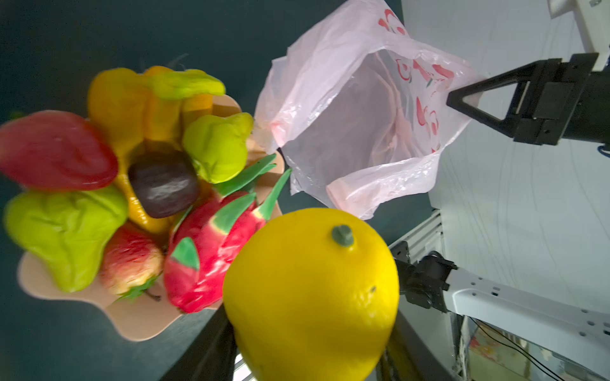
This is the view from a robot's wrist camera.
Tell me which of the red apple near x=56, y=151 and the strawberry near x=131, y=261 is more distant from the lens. strawberry
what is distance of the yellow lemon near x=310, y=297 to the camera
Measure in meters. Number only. 0.062
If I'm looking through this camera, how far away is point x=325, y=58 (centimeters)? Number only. 22.8
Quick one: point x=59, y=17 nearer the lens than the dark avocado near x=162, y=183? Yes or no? no
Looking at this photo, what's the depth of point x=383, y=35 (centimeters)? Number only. 23.6
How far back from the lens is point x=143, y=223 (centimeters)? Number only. 22.5
